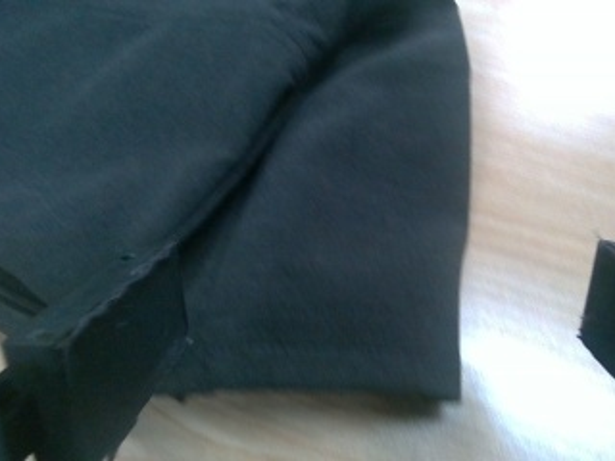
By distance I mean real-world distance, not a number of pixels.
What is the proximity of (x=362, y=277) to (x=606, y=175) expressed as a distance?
0.116 m

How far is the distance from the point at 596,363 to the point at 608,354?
6.7 centimetres

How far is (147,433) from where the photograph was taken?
0.442 ft

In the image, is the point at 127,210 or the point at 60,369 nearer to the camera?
the point at 60,369

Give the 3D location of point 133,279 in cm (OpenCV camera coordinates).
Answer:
(-2.8, 0.8, 7.1)

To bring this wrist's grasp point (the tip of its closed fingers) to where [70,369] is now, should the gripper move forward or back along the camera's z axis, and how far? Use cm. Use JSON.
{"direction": "back", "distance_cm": 5.4}

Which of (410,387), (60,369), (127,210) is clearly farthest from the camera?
(127,210)

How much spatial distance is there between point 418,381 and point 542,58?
173 millimetres

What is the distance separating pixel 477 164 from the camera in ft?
0.559

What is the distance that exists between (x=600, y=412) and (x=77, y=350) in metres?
0.144

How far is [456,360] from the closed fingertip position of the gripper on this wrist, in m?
0.043

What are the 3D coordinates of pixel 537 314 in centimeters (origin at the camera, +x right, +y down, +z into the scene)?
(8.0, 2.9, 13.8)

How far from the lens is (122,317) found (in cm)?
6.8

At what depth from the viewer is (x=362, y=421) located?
0.129 meters

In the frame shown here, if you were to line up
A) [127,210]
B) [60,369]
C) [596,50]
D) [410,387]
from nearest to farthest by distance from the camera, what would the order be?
[60,369] < [410,387] < [127,210] < [596,50]

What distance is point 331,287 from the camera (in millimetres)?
127

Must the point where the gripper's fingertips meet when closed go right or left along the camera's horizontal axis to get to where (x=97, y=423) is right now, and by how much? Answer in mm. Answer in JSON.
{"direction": "left", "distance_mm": 49}

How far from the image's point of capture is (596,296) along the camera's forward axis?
0.254ft

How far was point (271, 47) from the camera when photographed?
0.171 metres

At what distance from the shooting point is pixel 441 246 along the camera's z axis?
139mm

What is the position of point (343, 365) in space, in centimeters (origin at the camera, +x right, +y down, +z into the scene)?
(1.0, 3.8, 11.7)

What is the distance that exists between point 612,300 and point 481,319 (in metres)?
0.068

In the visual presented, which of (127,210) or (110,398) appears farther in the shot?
(127,210)

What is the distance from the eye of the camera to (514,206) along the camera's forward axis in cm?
15.9

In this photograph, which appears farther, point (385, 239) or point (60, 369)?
point (385, 239)

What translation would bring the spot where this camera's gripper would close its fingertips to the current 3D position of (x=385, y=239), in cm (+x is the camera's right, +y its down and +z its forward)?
(0.7, -0.4, 2.8)

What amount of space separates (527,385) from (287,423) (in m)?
0.078
